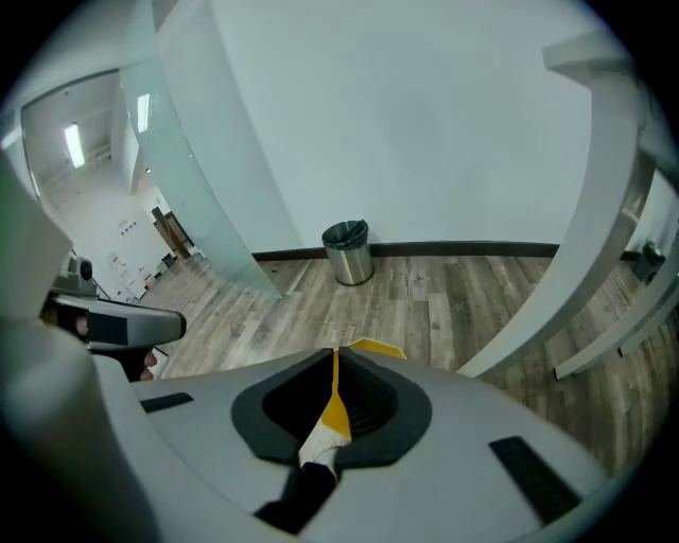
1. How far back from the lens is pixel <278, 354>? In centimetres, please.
70.0 centimetres
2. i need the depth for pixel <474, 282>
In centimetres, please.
67.7 centimetres
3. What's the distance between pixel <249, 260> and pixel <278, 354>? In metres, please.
0.520 metres
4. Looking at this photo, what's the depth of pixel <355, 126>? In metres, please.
0.583 metres
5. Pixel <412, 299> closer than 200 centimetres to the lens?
Yep
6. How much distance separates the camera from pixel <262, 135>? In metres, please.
0.698 metres
